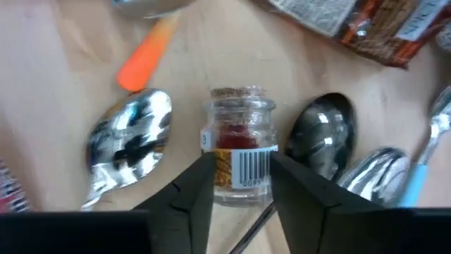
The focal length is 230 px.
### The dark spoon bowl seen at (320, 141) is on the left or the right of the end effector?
Hmm, right.

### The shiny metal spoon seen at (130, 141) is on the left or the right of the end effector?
Hmm, left.

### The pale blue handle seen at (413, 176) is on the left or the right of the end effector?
Hmm, right.

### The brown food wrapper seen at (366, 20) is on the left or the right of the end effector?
Hmm, right.

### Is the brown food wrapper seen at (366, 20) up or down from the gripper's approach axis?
It's up.

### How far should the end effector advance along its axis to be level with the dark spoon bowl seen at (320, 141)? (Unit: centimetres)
Estimated 2.5 centimetres.

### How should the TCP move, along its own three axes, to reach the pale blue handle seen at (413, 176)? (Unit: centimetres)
Go 11.4 centimetres right, 2.8 centimetres down and 3.3 centimetres forward.

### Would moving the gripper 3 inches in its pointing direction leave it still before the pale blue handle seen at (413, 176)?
no

